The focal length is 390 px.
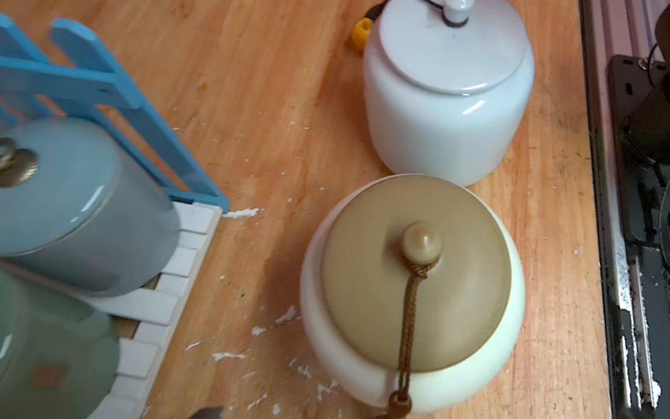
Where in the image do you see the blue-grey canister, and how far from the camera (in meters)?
(63, 209), 0.230 meters

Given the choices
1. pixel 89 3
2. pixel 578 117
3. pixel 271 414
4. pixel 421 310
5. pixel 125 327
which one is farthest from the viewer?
pixel 89 3

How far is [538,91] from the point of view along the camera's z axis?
362 mm

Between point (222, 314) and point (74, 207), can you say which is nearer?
point (74, 207)

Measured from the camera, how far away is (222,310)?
30.9 cm

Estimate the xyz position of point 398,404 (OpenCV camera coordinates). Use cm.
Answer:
(3.0, 8.4, 18.1)

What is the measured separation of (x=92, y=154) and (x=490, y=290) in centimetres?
22.2

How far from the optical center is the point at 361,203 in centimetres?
21.4

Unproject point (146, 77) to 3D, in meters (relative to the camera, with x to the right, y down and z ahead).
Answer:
(-0.172, -0.118, 0.415)

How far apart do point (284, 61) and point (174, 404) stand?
290 mm

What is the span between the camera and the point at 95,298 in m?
0.306

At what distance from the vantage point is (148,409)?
0.288m

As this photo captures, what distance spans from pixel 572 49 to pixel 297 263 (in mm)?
350

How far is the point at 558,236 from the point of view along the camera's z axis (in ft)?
0.979

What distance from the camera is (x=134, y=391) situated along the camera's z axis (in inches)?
11.06

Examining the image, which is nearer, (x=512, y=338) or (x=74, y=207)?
(x=512, y=338)

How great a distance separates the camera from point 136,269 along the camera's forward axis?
0.943 feet

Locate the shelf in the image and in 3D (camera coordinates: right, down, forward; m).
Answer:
[149,312], at (-0.120, 0.065, 0.299)

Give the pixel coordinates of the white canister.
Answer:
(447, 86)

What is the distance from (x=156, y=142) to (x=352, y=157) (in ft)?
0.493

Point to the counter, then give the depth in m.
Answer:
(221,63), 0.414 m

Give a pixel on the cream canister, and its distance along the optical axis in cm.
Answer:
(410, 300), 18.1 cm
